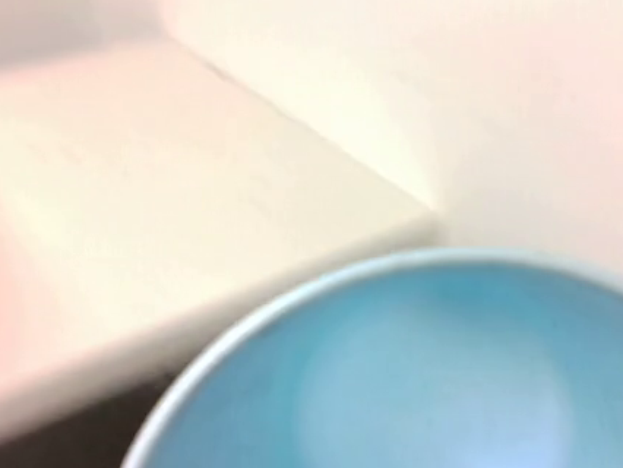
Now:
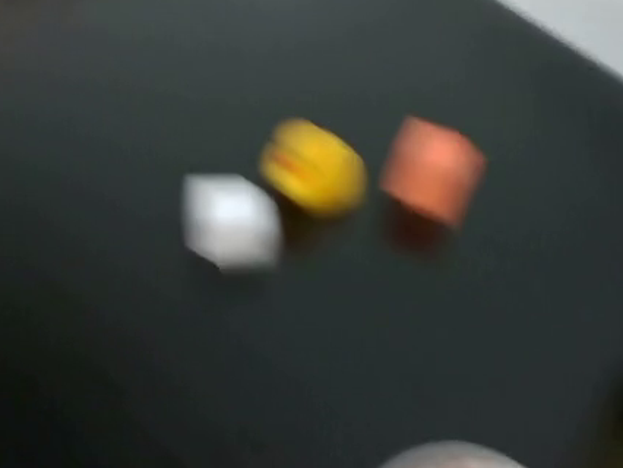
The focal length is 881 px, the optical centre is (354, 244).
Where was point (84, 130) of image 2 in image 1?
out of view
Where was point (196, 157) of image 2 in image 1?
out of view
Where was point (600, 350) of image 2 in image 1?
out of view
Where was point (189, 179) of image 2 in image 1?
out of view
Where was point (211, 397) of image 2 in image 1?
out of view
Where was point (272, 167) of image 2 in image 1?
out of view
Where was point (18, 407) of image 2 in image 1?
out of view
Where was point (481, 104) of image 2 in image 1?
out of view
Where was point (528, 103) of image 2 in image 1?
out of view
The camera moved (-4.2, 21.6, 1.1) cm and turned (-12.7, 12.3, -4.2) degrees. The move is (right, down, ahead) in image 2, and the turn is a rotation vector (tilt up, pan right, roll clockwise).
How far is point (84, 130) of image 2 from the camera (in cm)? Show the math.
In image 1: out of view, so can't triangulate
Estimated depth: about 49.9 cm
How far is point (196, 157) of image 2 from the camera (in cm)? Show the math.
In image 1: out of view, so can't triangulate
Estimated depth: about 50.0 cm
